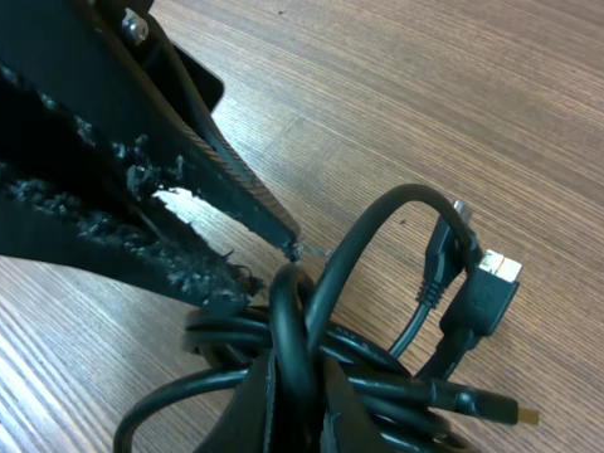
Pixel <564, 243> is at a depth of 243 mm.
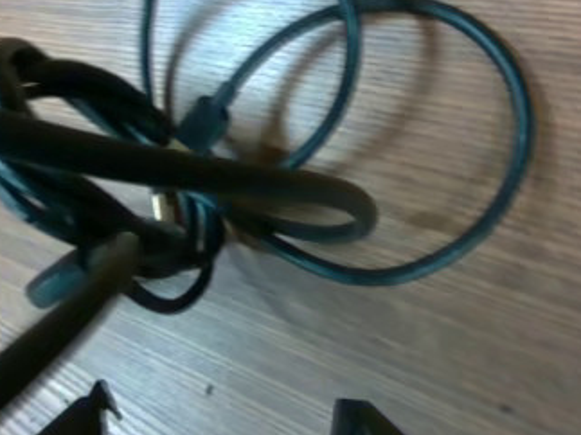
Pixel <349, 363> is at a depth of 218 mm.
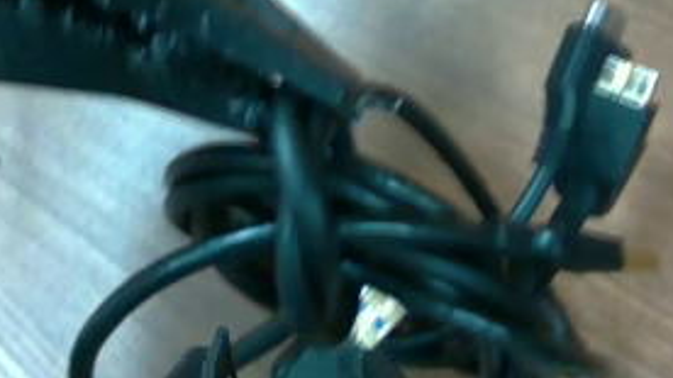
Pixel <605, 123> is at a depth of 188 mm.
